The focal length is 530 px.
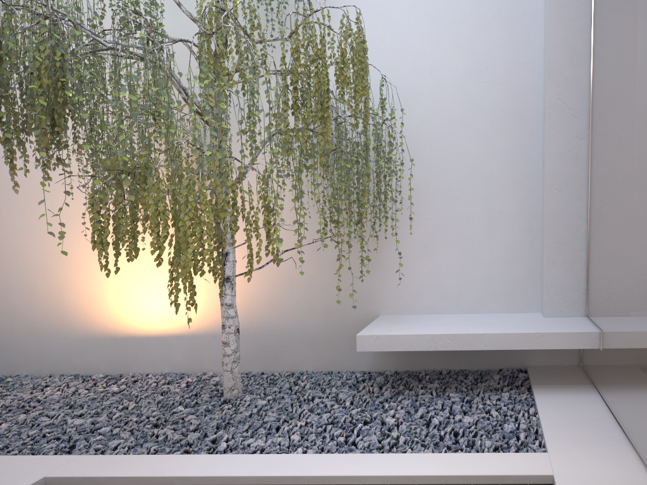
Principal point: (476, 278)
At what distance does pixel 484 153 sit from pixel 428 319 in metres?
1.22

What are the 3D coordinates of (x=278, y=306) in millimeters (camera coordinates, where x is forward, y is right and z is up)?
(3875, -1412, -206)

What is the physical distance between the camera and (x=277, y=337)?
3.90 metres

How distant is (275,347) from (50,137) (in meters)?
1.94

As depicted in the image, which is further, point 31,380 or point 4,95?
point 31,380

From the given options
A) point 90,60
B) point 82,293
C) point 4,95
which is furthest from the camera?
point 82,293

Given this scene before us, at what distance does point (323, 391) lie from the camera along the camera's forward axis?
349 cm

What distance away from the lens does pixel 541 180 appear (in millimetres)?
3719

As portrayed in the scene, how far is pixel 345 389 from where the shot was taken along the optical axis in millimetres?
3441

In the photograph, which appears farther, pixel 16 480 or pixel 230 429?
pixel 230 429

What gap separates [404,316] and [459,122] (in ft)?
4.63

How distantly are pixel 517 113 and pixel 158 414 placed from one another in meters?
2.90

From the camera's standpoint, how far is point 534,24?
11.9 ft

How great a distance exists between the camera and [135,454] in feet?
8.28

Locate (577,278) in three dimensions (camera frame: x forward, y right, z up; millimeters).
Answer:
(3589, 708, 2)

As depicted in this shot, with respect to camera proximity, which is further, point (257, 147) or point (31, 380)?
point (31, 380)

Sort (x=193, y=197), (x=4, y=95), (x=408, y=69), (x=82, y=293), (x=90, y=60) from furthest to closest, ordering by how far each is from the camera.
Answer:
(x=82, y=293), (x=408, y=69), (x=90, y=60), (x=4, y=95), (x=193, y=197)

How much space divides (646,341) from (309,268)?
2.53 m

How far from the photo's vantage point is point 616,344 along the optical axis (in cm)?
274

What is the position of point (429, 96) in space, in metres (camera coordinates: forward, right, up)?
(3.69, -0.33, 1.26)

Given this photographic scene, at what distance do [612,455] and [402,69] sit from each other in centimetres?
284

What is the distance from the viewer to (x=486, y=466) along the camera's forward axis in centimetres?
226

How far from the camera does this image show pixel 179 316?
12.8ft
